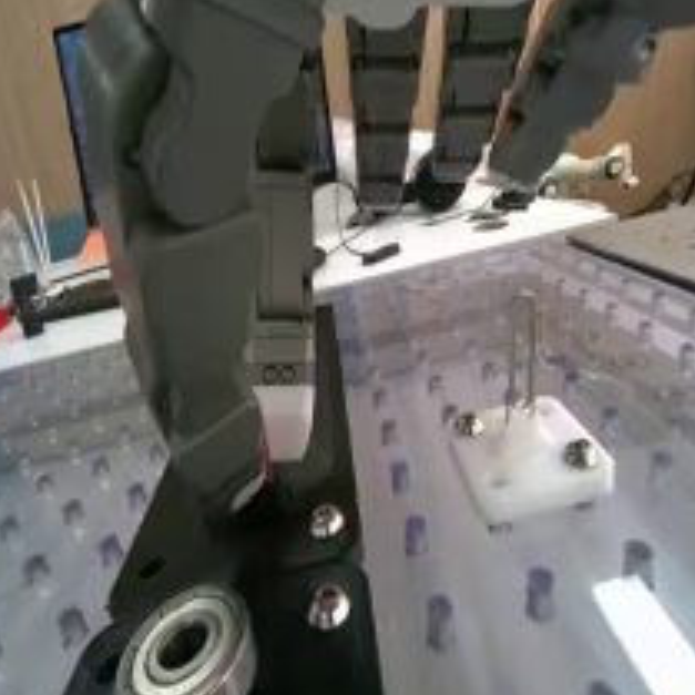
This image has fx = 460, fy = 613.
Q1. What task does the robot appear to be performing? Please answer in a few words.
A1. Manipulating parts on a perforated board

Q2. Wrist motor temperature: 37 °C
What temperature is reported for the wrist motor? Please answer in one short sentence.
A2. The wrist motor temperature is 37 °C.

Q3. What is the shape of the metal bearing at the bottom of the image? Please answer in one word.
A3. Round

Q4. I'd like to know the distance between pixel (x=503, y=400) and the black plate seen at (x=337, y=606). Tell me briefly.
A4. Somewhere around 103 mm.

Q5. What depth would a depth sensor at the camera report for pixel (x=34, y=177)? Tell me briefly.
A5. Depth: 2578 mm.

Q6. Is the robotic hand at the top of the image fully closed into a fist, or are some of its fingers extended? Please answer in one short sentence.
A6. The hand is not fully closed, as some of its fingers are extended.

